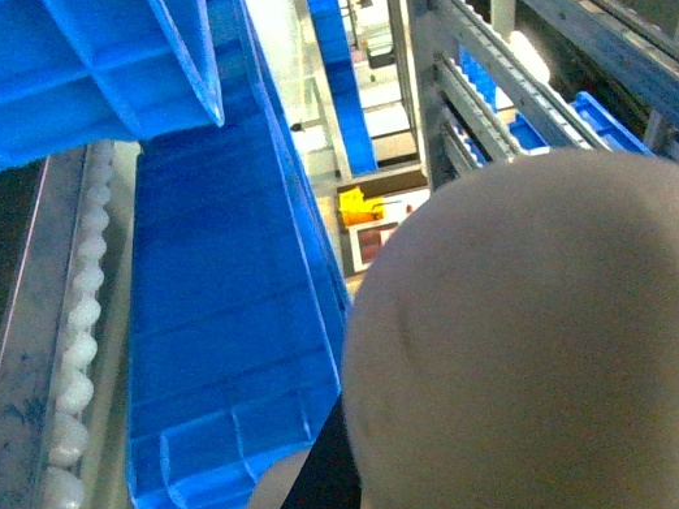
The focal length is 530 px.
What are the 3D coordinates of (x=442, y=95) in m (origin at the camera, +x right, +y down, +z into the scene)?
(0.215, -0.329, 1.093)

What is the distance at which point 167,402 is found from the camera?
379 millimetres

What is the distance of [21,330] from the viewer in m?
0.303

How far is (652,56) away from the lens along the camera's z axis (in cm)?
45.0

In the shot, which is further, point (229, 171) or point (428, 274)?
point (229, 171)

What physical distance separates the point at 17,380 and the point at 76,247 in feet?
0.516

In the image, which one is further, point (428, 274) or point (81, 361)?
point (81, 361)

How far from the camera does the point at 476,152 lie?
104.1 centimetres

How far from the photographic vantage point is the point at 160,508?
34.7 cm

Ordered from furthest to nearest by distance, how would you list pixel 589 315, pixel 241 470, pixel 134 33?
1. pixel 241 470
2. pixel 134 33
3. pixel 589 315

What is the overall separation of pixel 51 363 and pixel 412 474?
325 mm

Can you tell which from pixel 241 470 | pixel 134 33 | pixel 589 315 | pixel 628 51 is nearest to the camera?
pixel 589 315

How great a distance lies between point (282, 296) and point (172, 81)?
26.1 centimetres

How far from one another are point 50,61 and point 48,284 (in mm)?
235

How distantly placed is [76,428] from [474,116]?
810mm

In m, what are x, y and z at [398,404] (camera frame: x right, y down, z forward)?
(0.007, 0.018, 0.060)

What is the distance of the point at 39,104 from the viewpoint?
175 mm

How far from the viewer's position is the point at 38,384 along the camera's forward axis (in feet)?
0.986

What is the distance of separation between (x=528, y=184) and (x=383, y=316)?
0.023 m

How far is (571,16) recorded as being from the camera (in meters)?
0.554

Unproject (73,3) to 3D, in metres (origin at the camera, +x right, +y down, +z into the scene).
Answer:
(-0.074, -0.070, 0.151)

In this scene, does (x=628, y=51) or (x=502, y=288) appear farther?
(x=628, y=51)

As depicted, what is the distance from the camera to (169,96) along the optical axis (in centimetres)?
18.2
